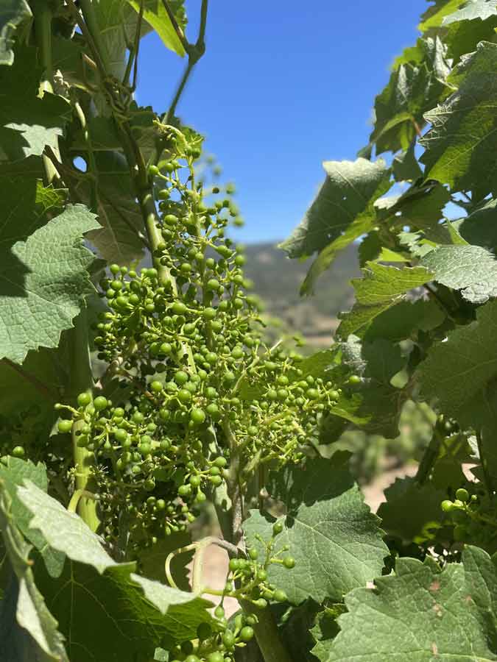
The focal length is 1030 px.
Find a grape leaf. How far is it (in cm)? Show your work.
Pixel: (320, 532)
Edge pixels: (301, 468), (341, 598)
Size in pixels = sqrt((341 - 301)**2 + (598 - 468)**2) = 136 px
Real size ~ 7.1 cm
Depth = focal length * real size / size in pixels = 1030 * 7.1 / 136 = 53.8 cm
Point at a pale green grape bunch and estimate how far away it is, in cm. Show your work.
Pixel: (189, 369)
Edge pixels: (174, 531), (195, 137)
Size in pixels = sqrt((195 - 174)**2 + (531 - 137)**2) = 395 px
Real size ~ 20.1 cm
Depth = focal length * real size / size in pixels = 1030 * 20.1 / 395 = 52.4 cm
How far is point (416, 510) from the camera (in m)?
0.666
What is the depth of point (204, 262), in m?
0.526
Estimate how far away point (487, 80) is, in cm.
57.8
